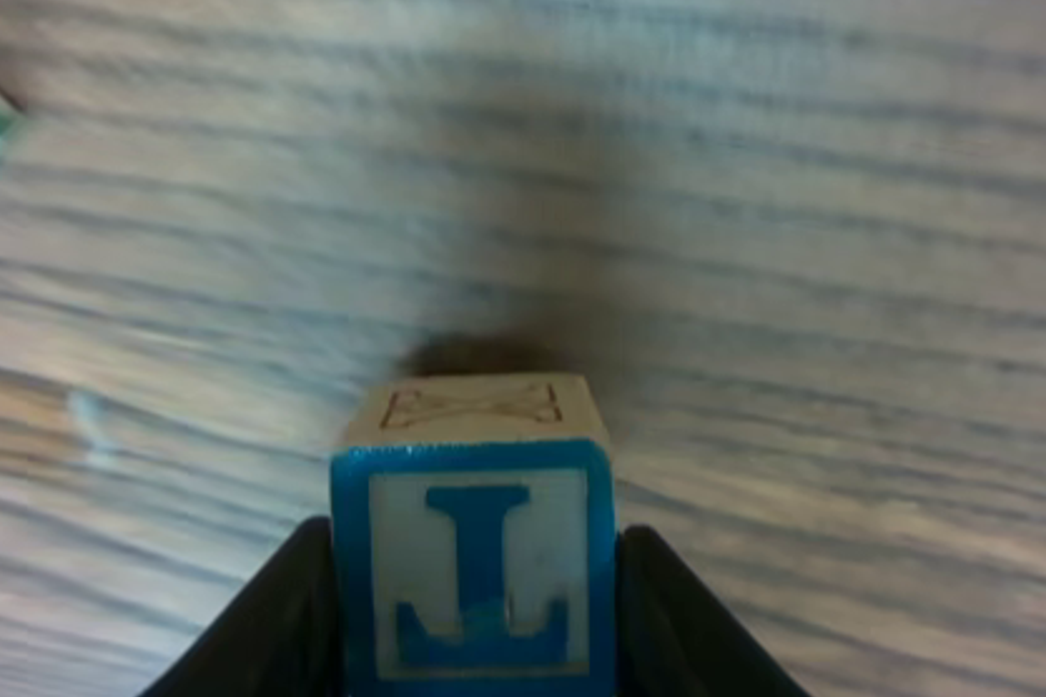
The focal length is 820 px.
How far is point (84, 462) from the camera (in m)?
0.128
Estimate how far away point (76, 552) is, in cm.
13.0
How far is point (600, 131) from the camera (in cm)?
11.8
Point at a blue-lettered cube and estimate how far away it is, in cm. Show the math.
Position in the image: (472, 487)
Edges: (336, 547), (614, 536)
Span in pixels = sqrt((614 - 336)^2 + (547 - 536)^2) = 278 px
True span: about 2.8 cm
Depth = focal length * true span / span in pixels = 820 * 2.8 / 278 = 8.3 cm
